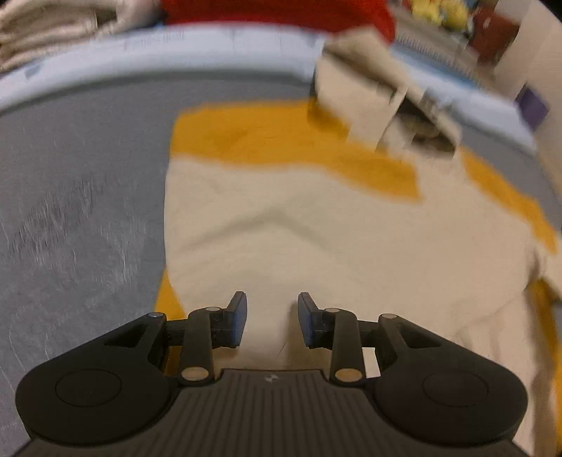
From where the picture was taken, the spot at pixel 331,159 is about 25 cm away.
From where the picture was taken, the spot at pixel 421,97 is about 30 cm away.
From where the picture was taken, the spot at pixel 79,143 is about 25 cm away.
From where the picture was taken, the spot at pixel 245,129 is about 25 cm away.
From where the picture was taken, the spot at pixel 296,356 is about 16 cm away.
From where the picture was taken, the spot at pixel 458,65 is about 89 cm away.
